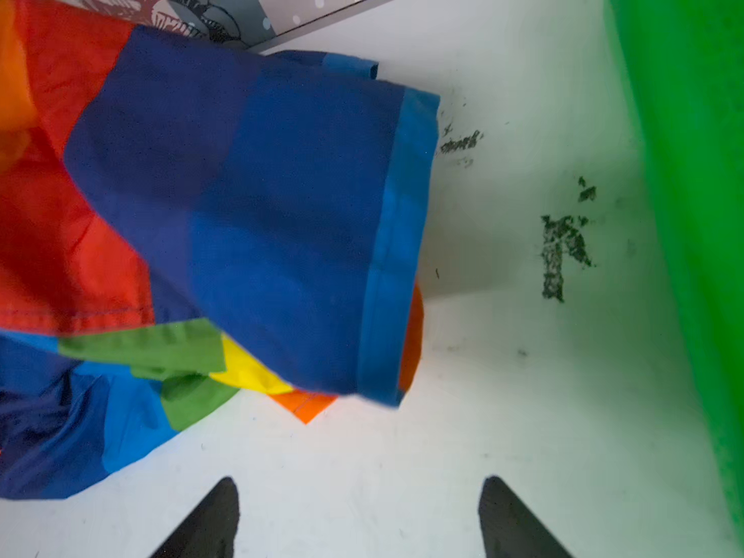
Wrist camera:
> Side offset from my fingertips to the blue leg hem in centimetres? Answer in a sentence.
I need to move sideways to line up with the blue leg hem, and the move is 1.3 centimetres right.
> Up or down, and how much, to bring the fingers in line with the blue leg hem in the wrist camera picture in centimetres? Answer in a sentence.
In end-effector coordinates, the vertical delta from the gripper's pointing axis to the blue leg hem is 4.8 centimetres up.
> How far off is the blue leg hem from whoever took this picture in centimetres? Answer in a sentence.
The range from the camera to the blue leg hem is 11.7 centimetres.
